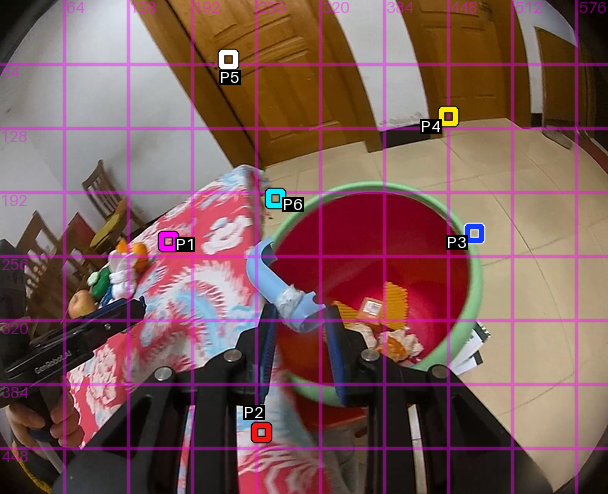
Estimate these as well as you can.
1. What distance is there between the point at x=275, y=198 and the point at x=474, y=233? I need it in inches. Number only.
44.0
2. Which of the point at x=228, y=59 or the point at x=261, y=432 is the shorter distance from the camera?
point at x=261, y=432
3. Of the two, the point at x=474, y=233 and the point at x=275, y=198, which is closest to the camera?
point at x=474, y=233
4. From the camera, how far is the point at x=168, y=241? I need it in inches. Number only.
14.5
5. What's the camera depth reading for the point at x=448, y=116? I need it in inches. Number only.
48.4
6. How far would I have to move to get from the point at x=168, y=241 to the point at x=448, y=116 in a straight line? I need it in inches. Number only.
71.8
